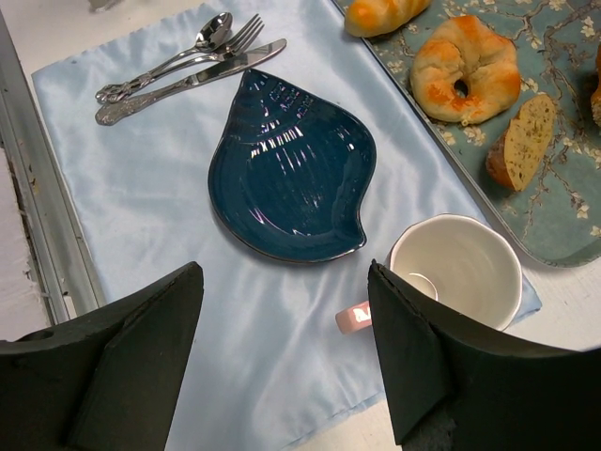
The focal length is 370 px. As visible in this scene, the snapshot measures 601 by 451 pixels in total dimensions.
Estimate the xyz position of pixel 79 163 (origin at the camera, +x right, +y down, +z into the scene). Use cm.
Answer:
(-23.2, -7.0, 38.1)

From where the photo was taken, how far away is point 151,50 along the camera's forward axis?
424 mm

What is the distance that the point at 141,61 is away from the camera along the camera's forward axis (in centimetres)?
42.0

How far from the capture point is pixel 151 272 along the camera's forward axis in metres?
0.34

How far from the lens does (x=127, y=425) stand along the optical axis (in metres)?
0.08

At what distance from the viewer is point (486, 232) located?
0.24m

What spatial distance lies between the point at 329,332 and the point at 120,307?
0.25 m

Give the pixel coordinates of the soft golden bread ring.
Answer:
(465, 67)

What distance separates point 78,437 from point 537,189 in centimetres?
40.5

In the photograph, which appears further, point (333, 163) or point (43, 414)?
point (333, 163)

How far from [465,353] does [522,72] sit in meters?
0.44

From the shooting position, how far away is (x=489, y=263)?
24.6cm

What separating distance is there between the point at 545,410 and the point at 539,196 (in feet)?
1.21

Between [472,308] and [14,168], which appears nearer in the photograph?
[472,308]

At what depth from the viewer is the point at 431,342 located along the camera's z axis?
81mm

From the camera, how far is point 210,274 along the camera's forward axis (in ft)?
1.13

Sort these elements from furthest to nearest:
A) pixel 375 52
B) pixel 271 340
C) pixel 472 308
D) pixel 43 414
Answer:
pixel 375 52 > pixel 271 340 > pixel 472 308 > pixel 43 414

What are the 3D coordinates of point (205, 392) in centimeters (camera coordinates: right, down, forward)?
(-8.1, 13.6, 30.9)
